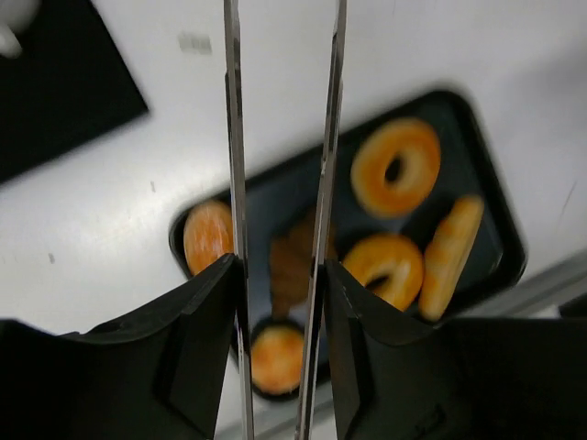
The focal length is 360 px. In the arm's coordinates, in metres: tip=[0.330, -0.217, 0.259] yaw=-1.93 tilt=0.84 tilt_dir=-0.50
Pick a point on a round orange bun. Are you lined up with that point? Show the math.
Round orange bun: pixel (208, 224)
Spot straight below the gripper: (255, 227)
Offset right in the picture ≈ -0.045 m
Offset up in the picture ≈ 0.006 m
Picture right, in the arm's axes = (cos(yaw), sin(yaw)) = (cos(-1.93), sin(-1.93)) = (-0.352, -0.936)
Picture up, in the arm's axes = (-sin(yaw), cos(yaw)) = (0.936, -0.352)
Move = offset right · picture right + offset up · picture up = -0.045 · (-0.352, -0.936) + 0.006 · (0.936, -0.352) = (0.021, 0.040) m
New position = tip + move = (0.330, -0.217) + (0.021, 0.040) = (0.351, -0.177) m
Distance to move = √(0.021² + 0.040²) = 0.045 m
Lined up (within 0.02 m)? 0.045 ≥ 0.02, so no
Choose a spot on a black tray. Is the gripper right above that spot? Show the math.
Black tray: pixel (282, 192)
Spot straight below the gripper: (255, 227)
Offset right in the picture ≈ 0.028 m
Offset up in the picture ≈ 0.036 m
Picture right, in the arm's axes = (cos(yaw), sin(yaw)) = (cos(-1.93), sin(-1.93)) = (-0.352, -0.936)
Picture up, in the arm's axes = (-sin(yaw), cos(yaw)) = (0.936, -0.352)
Move = offset right · picture right + offset up · picture up = 0.028 · (-0.352, -0.936) + 0.036 · (0.936, -0.352) = (0.024, -0.039) m
New position = tip + move = (0.330, -0.217) + (0.024, -0.039) = (0.354, -0.256) m
Distance to move = √(0.024² + (-0.039)²) = 0.046 m
Lined up (within 0.02 m)? 0.046 ≥ 0.02, so no
